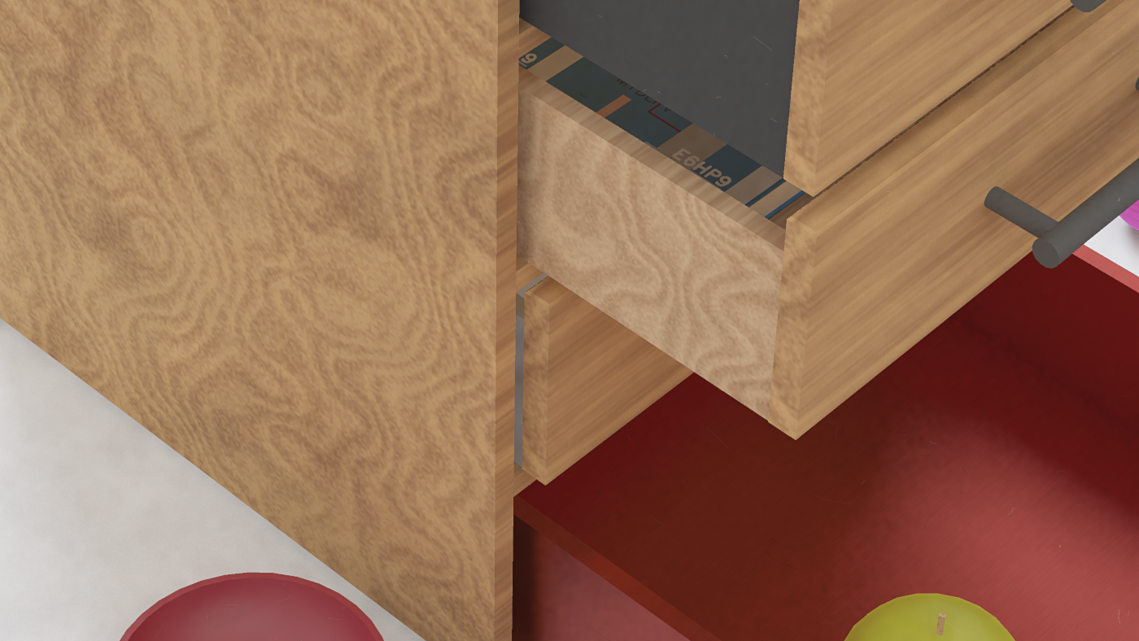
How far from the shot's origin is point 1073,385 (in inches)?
52.19

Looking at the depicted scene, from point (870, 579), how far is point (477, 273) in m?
0.27

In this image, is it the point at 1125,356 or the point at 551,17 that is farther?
the point at 1125,356

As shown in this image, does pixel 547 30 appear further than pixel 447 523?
No

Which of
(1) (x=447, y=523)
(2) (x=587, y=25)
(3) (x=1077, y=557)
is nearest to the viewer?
(2) (x=587, y=25)

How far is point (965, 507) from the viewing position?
1.28m

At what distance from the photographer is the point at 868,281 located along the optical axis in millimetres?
995

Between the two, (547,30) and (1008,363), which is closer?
(547,30)

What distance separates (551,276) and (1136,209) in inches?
16.73

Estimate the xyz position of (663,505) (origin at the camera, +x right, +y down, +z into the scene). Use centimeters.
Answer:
(3.9, 7.6, 127.6)

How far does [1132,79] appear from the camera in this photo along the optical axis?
107.4 cm

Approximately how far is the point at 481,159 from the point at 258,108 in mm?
121

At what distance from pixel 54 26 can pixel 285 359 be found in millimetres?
156

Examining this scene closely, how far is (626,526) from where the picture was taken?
49.88 inches

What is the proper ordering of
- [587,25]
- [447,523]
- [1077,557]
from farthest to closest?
[1077,557], [447,523], [587,25]

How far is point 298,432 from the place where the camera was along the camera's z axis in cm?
122.3

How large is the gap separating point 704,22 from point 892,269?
0.12 meters

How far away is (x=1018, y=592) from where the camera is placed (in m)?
1.25

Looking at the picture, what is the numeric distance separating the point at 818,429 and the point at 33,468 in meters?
0.33

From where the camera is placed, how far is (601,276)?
1049 mm

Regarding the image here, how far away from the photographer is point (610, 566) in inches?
45.43

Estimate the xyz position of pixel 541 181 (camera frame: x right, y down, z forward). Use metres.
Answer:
(-0.009, -0.047, 1.045)

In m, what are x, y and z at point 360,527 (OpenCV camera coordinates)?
(-0.083, 0.082, 1.228)
